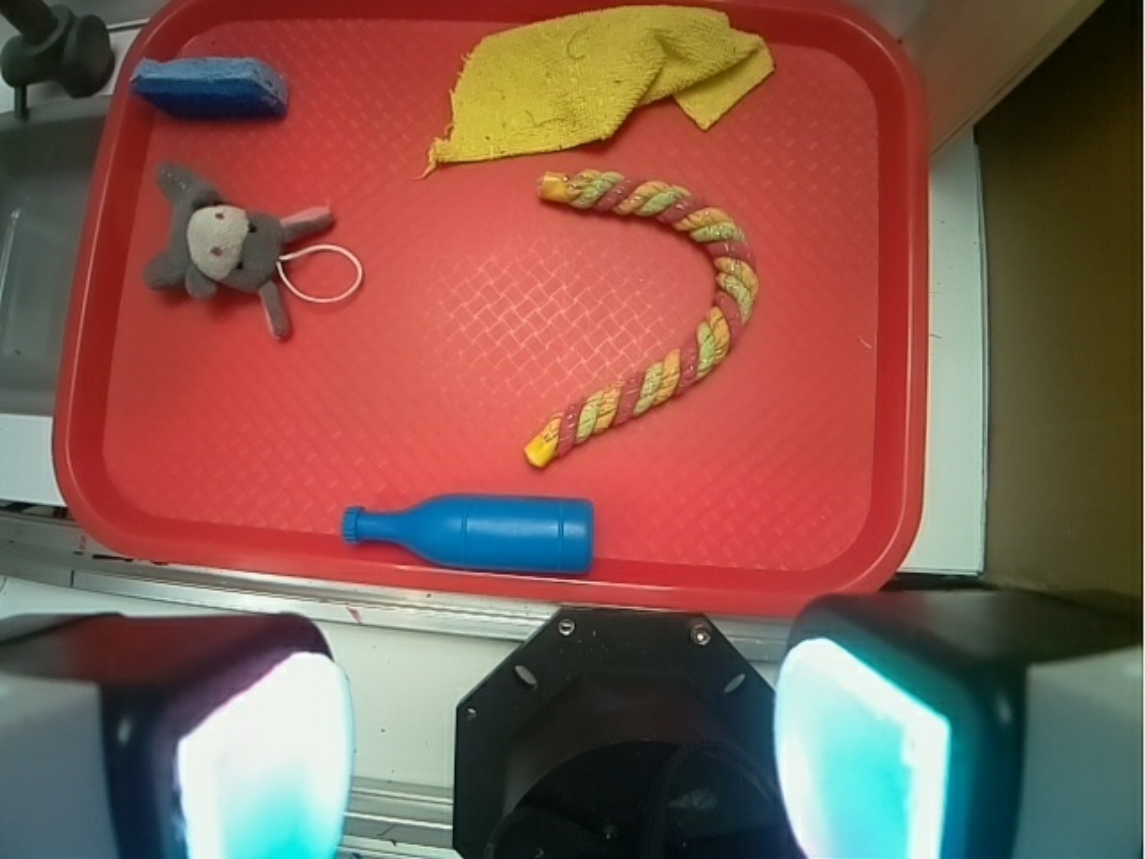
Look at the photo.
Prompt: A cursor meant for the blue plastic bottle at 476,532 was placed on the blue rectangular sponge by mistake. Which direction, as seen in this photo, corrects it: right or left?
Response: right

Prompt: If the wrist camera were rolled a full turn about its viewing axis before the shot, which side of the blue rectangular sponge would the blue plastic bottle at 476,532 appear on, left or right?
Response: right

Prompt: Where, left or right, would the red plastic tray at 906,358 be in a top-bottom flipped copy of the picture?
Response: right

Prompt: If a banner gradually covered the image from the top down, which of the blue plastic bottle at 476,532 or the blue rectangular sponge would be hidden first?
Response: the blue rectangular sponge

